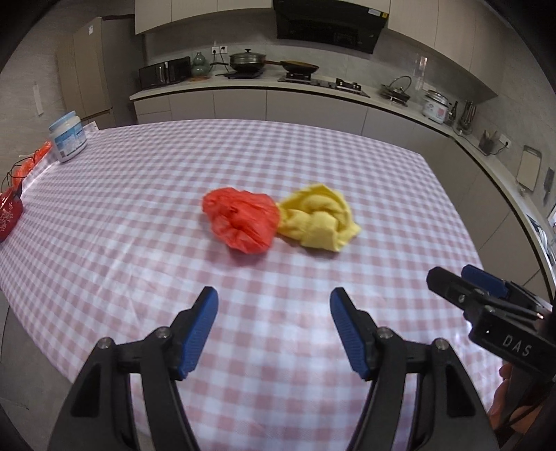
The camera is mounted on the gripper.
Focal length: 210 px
depth of the spot at [239, 362]
Use inches. No need to be exact.

Its depth is about 7 inches.

whether the spot at [170, 111] is farther from the viewer than the spot at [379, 170]

Yes

how far apart the spot at [170, 111] and the spot at [348, 341]
Use inches. No need to be exact.

Somewhere around 81 inches.

How far away from the viewer does the spot at [431, 142] sit? Use inches. No need to be exact.

Roughly 51 inches.

Is the spot at [206, 277] out past 5 inches from the camera?

Yes

Which is the more faraway one, the spot at [269, 98] or the spot at [348, 341]?

That would be the spot at [269, 98].

Straight-line distance, the spot at [206, 277] to the spot at [269, 98]? Use inches. No need to be exact.

About 62 inches.

What is the direct line distance between the spot at [379, 170] and the spot at [239, 362]? Use inches. No need to be exact.

Looks like 17 inches.

